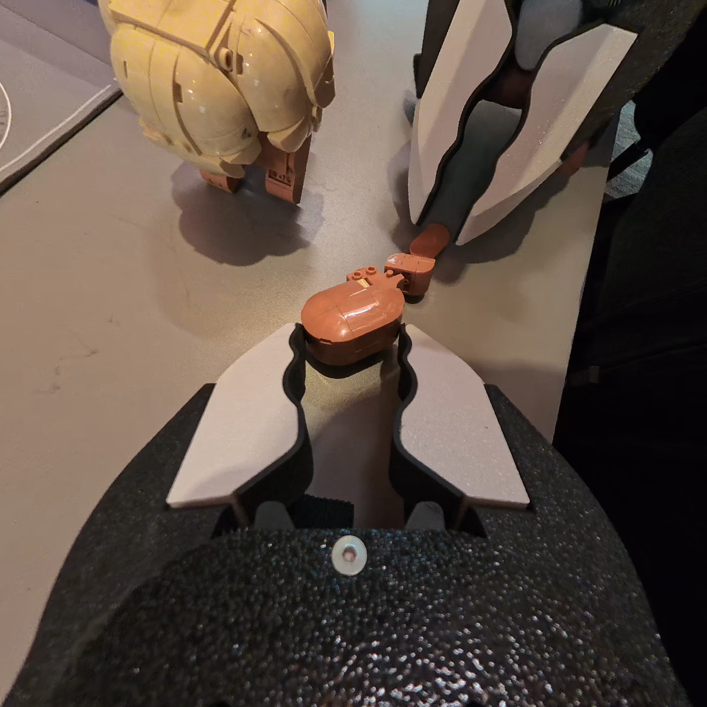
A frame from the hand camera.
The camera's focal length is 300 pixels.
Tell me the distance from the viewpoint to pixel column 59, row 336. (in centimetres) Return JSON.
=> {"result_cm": 13.1}
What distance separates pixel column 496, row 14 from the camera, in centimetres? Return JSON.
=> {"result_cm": 12.0}
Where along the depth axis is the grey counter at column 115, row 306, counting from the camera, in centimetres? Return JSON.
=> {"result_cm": 13.9}
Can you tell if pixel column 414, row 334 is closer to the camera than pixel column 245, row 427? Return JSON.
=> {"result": false}
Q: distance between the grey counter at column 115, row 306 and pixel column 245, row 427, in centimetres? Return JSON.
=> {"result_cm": 11.3}
